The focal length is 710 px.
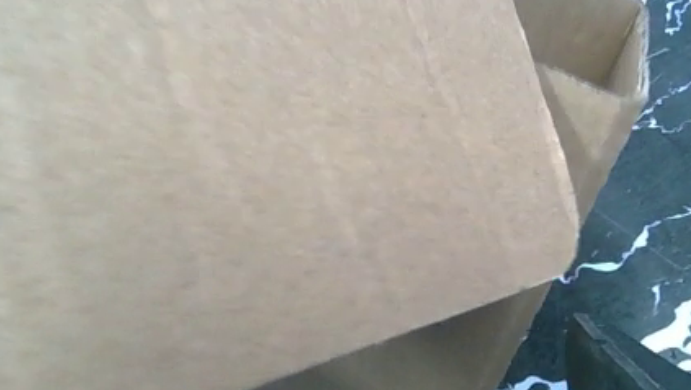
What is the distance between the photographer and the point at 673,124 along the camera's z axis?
267mm

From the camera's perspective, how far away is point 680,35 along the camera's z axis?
283mm

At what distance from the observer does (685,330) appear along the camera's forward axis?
0.762 feet

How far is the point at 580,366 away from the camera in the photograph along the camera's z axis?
129 millimetres

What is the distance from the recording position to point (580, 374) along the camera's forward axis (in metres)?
0.129

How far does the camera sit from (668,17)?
11.35 inches

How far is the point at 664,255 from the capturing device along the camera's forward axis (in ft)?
0.809

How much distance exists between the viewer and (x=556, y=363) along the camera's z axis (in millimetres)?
245
